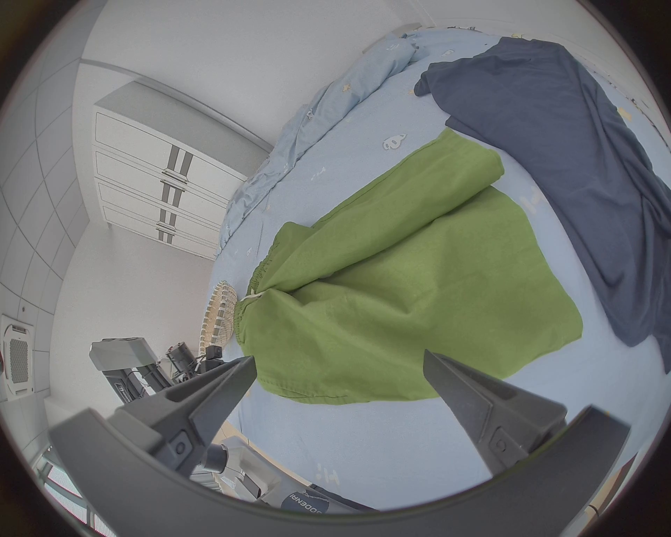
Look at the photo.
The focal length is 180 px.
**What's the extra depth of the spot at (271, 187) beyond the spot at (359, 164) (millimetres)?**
373 millimeters

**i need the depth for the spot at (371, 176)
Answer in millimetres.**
309 millimeters

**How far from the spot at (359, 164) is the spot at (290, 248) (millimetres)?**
227 millimeters

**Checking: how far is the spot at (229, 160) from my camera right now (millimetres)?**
1137 millimeters

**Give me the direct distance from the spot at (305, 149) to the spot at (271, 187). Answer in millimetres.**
232 millimeters

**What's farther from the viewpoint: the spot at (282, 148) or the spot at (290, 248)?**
the spot at (282, 148)

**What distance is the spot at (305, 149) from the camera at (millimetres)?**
581 millimeters

